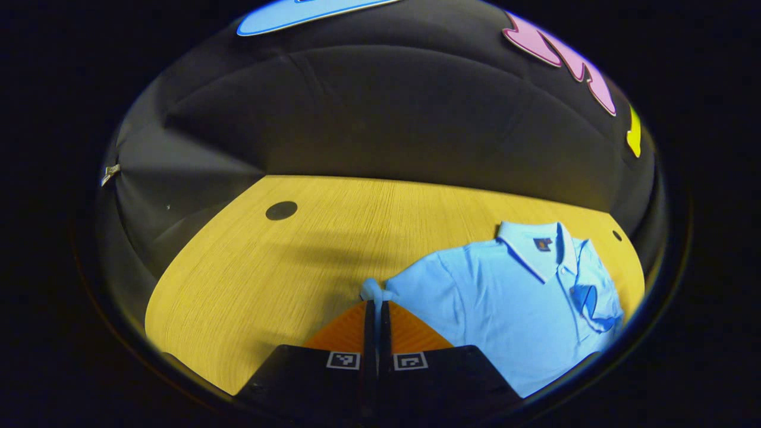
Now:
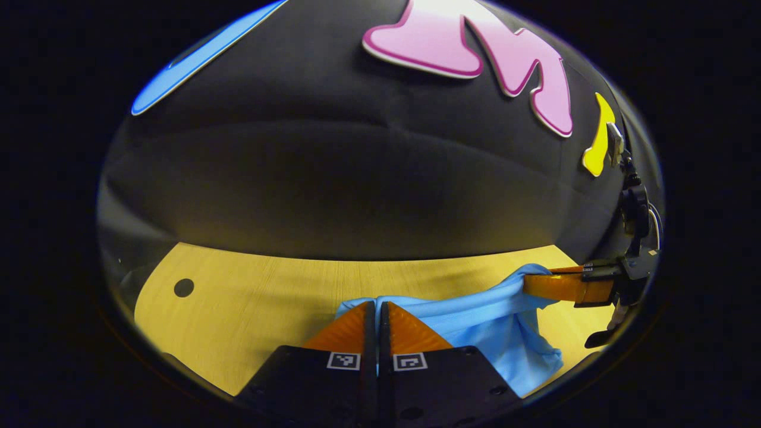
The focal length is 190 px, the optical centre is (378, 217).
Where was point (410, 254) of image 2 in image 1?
[518, 187]
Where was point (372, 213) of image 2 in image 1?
[505, 138]
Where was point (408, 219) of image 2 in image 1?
[527, 149]
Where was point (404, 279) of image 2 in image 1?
[515, 207]
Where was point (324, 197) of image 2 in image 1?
[476, 118]
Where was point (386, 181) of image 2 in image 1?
[519, 114]
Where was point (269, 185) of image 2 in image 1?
[433, 100]
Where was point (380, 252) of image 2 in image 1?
[499, 179]
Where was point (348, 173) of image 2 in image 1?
[497, 103]
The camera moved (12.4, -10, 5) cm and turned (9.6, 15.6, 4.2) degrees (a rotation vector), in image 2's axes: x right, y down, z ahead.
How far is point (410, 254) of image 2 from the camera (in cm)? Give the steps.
Match in image 1: (518, 187)
Lens distortion: too large to triangulate
Estimated depth ≈ 31.3 cm
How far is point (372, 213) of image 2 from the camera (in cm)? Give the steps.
Match in image 1: (505, 138)
Lens distortion: too large to triangulate
Estimated depth ≈ 23.5 cm
